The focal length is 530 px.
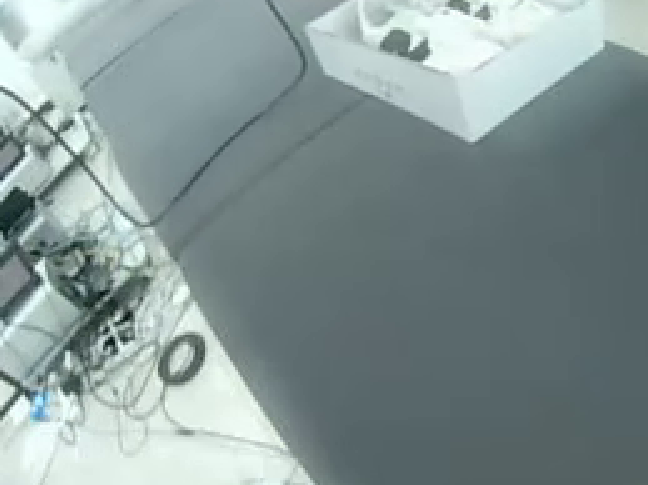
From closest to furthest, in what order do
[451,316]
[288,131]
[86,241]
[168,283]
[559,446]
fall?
1. [559,446]
2. [451,316]
3. [288,131]
4. [168,283]
5. [86,241]

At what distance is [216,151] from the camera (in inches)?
35.43

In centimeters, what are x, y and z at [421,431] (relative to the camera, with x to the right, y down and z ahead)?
(8.4, 16.8, 44.4)

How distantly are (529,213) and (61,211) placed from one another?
118.14 inches

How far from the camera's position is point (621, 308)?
1.413 feet

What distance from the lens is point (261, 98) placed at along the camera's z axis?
0.955m

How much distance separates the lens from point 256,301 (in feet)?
2.077

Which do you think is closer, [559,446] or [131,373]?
[559,446]

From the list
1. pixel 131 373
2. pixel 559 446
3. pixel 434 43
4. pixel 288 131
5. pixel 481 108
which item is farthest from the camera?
pixel 131 373

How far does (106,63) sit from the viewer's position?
1.683 m

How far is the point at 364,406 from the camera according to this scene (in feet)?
1.588

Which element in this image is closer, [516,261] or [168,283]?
[516,261]

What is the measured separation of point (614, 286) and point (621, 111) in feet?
0.907

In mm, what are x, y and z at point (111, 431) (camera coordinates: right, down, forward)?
(-776, 621, 1678)

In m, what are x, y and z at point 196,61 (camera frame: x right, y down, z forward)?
(-0.331, -0.454, 1.247)

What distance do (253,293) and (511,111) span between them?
0.402 metres

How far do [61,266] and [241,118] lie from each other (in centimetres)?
167.0

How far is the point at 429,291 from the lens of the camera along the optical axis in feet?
1.759

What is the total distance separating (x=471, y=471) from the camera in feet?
1.316

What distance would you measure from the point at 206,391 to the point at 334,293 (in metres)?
1.157

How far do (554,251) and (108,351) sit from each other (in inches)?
71.42

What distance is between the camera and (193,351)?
5.652 feet

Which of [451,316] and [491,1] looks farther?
[491,1]
